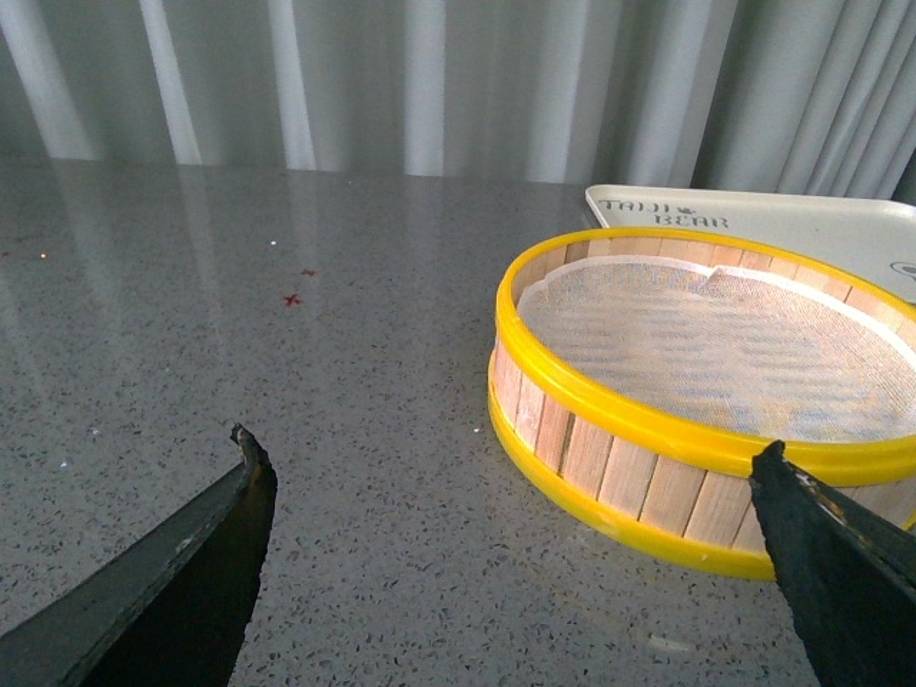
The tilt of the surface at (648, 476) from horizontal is 89 degrees.
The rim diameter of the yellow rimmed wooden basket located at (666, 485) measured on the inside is 215 millimetres.
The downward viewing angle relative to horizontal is 31 degrees.
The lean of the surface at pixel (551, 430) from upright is 1 degree.
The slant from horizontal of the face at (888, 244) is 1 degree.
